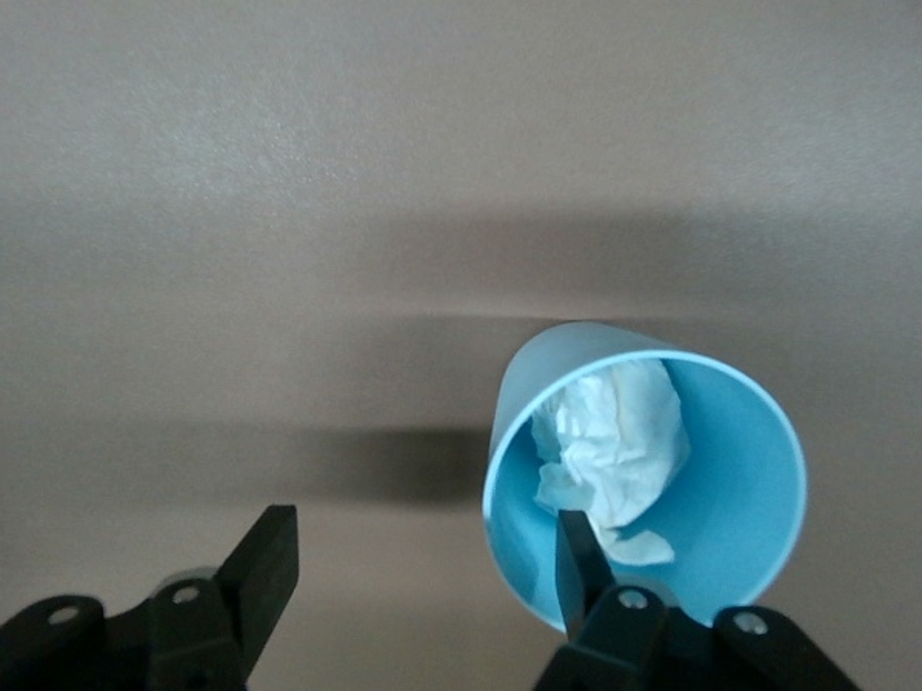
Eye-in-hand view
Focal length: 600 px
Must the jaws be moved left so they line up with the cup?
no
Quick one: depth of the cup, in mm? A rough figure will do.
163 mm
